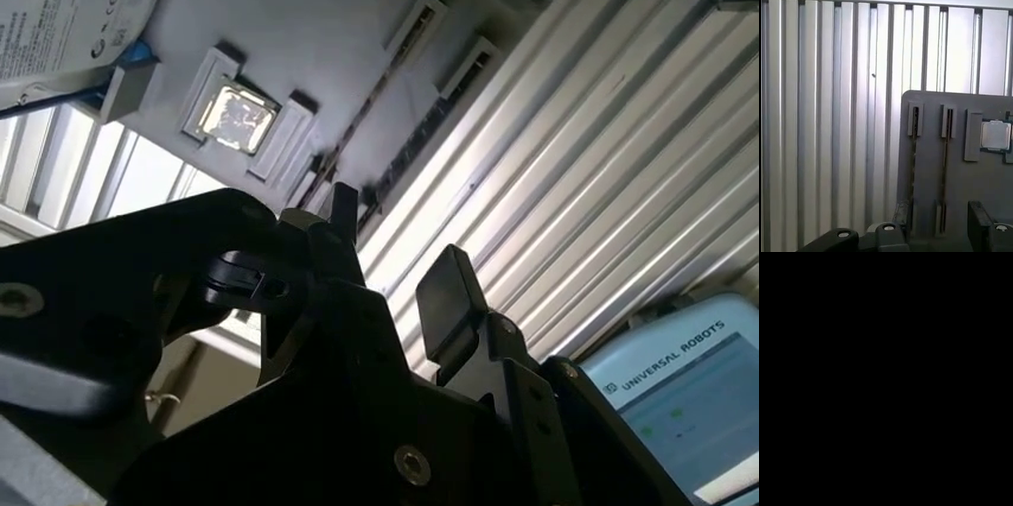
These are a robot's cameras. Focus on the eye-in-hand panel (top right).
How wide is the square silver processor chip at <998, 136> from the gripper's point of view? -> I'd say 3.3 cm.
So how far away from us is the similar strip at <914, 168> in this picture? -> Maybe 29.8 cm.
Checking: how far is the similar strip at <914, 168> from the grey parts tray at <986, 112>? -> Roughly 10.3 cm in a straight line.
